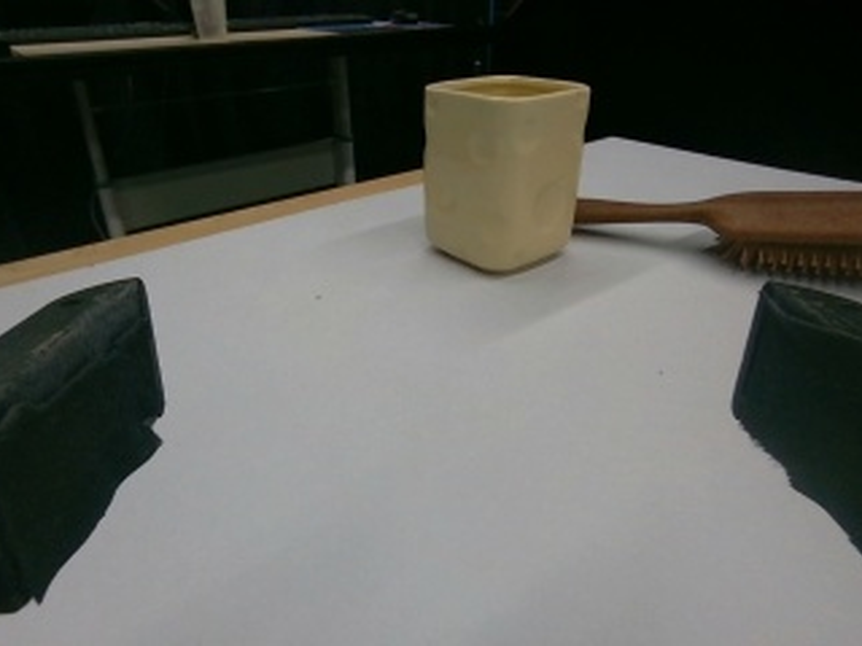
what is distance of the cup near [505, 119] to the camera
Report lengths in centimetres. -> 32.6
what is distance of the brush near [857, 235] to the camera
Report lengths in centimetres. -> 33.9
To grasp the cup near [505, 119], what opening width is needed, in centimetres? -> 9.8
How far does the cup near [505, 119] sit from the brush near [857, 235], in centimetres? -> 21.9
